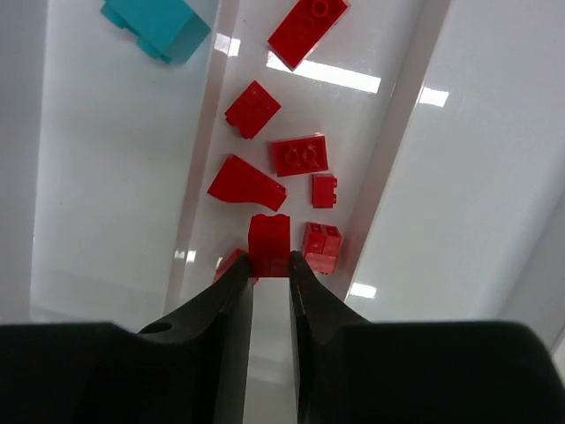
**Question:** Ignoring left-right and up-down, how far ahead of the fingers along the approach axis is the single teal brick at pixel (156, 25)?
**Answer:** around 2.0 inches

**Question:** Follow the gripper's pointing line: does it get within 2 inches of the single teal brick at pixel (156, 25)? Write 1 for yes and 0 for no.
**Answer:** 0

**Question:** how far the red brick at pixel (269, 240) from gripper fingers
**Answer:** around 0.4 inches

